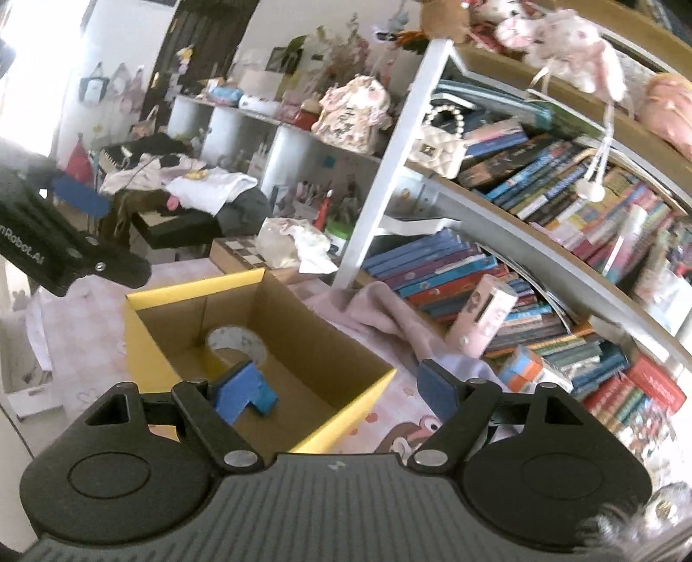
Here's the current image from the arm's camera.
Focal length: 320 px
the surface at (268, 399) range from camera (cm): 36.9
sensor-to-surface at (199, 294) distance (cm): 37.8
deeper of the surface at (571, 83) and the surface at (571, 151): surface at (571, 151)
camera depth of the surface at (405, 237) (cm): 74.3
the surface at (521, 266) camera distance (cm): 71.8
